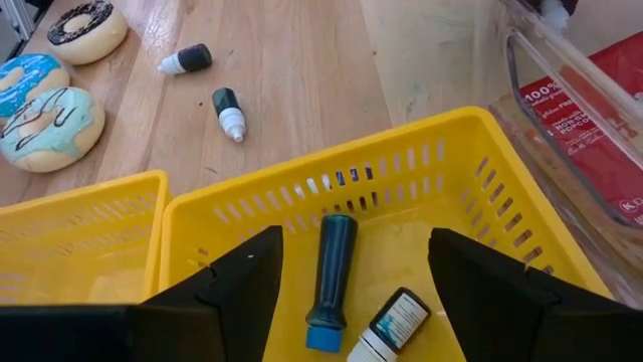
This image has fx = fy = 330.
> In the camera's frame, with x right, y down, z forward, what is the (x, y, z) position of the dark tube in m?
(0.003, 0.046, 0.158)
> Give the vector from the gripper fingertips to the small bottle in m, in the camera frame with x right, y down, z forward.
(0.019, 0.043, 0.032)
